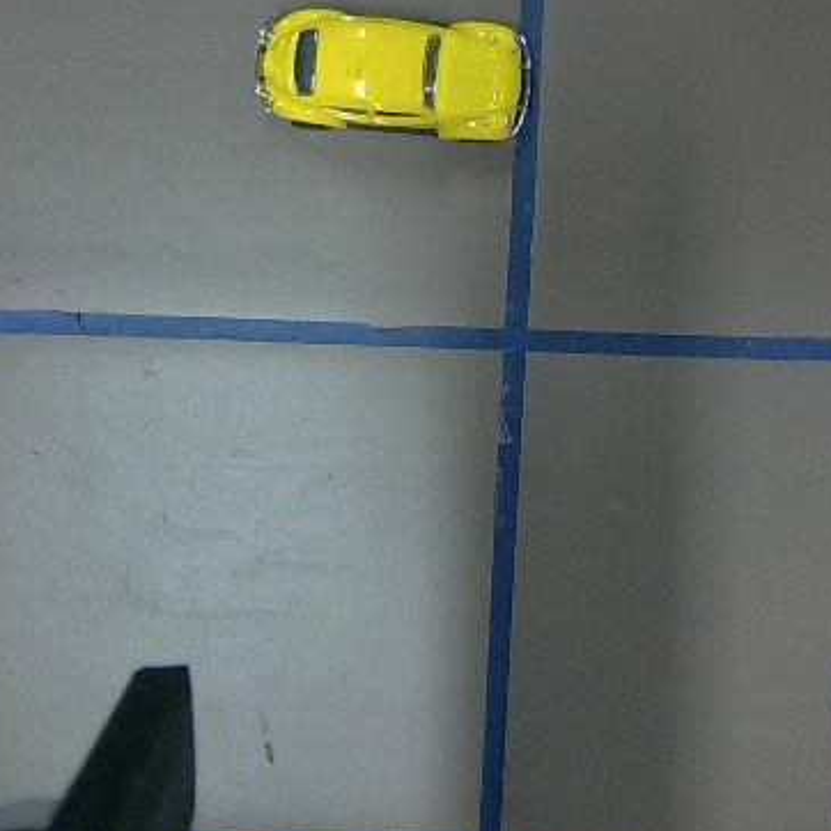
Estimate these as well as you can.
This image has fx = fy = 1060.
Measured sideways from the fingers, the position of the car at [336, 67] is 4.8cm to the left.
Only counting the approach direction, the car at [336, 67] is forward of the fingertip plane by 27.1cm.
